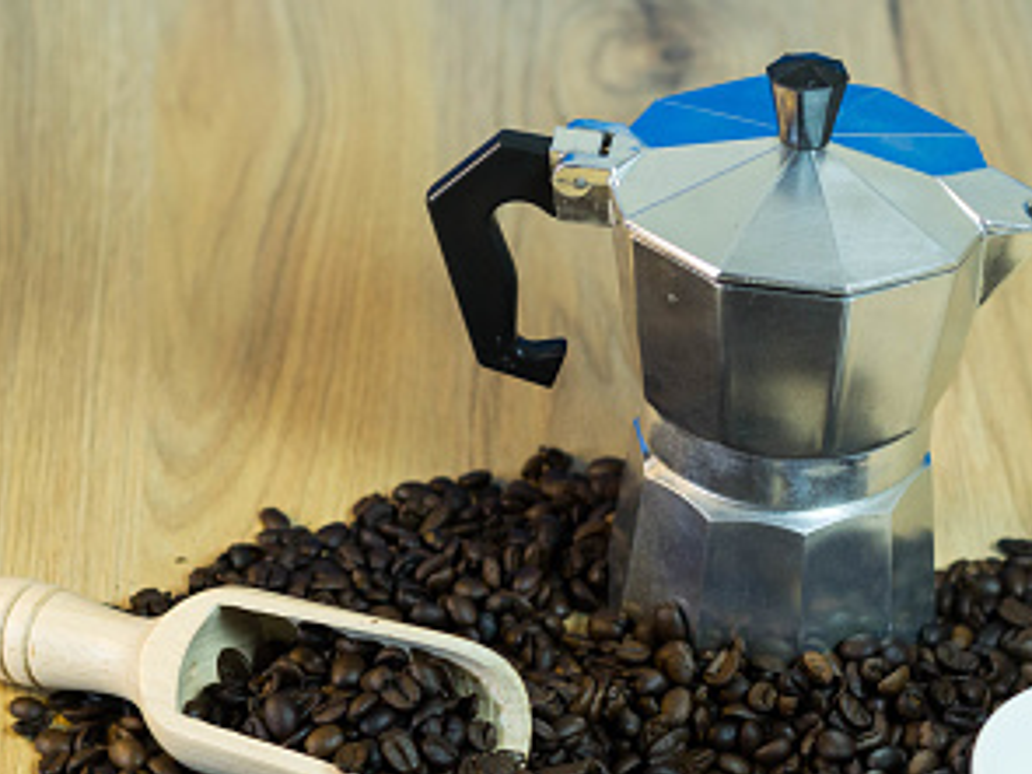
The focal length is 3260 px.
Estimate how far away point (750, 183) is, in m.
0.76
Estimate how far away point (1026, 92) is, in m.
1.06
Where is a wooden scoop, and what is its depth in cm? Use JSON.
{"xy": [187, 663], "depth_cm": 78.8}
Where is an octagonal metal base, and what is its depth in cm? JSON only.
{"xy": [778, 544], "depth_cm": 80.5}
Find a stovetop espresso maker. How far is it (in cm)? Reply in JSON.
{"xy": [764, 334], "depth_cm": 75.6}
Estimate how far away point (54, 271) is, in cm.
97.2
